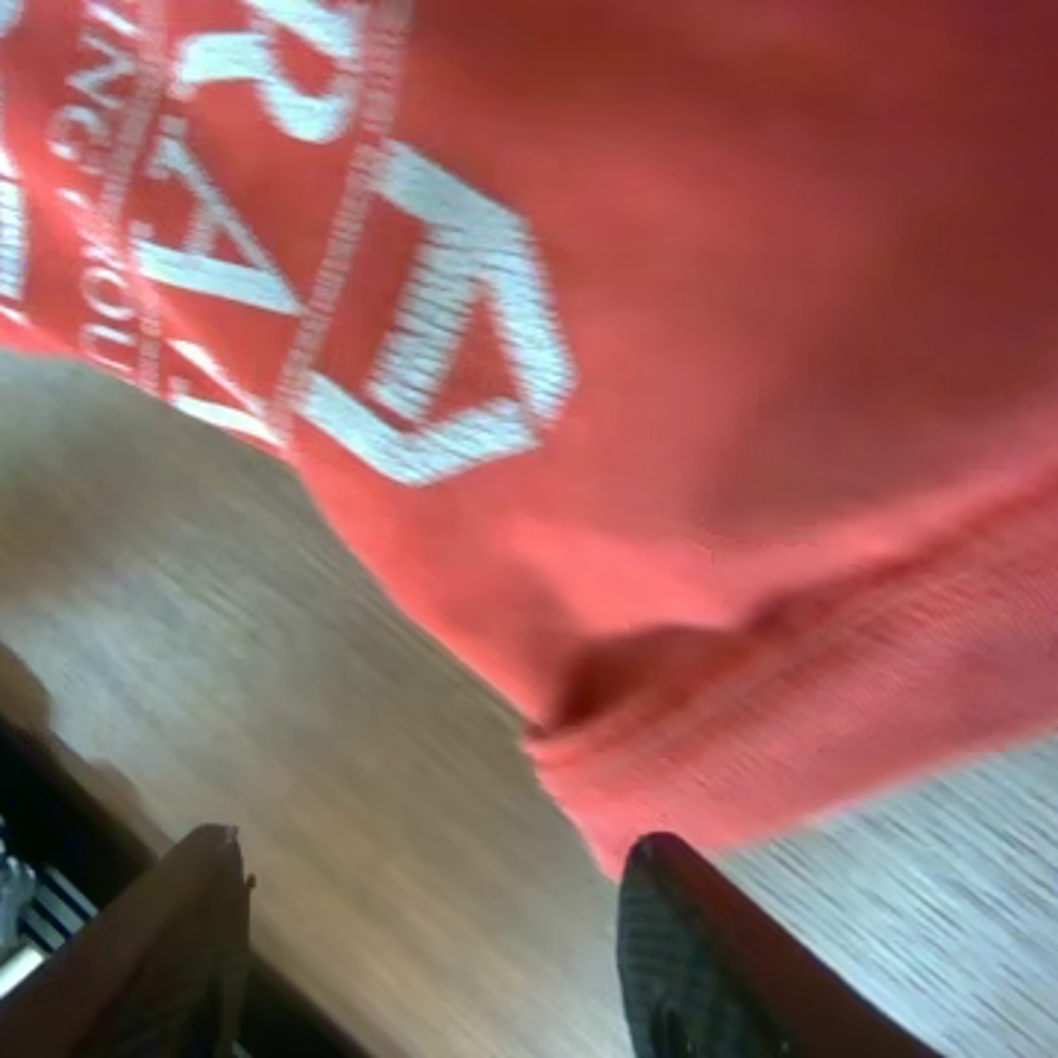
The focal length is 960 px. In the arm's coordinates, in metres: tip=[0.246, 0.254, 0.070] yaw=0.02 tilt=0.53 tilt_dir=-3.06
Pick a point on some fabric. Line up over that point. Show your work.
Fabric: at (789, 333)
Where the gripper would land: (688, 548)
Offset right in the picture ≈ 0.010 m
Offset up in the picture ≈ 0.038 m
Picture right, in the arm's axes = (cos(yaw), sin(yaw)) = (cos(0.02), sin(0.02)) = (1.000, 0.020)
Picture up, in the arm's axes = (-sin(yaw), cos(yaw)) = (-0.020, 1.000)
Move = offset right · picture right + offset up · picture up = 0.010 · (1.000, 0.020) + 0.038 · (-0.020, 1.000) = (0.009, 0.038) m
Goal = tip + move = (0.246, 0.254) + (0.009, 0.038) = (0.255, 0.292) m
Length of the move = √(0.009² + 0.038²) = 0.039 m
Lined up already (within 0.02 m)? 0.039 ≥ 0.02, so no
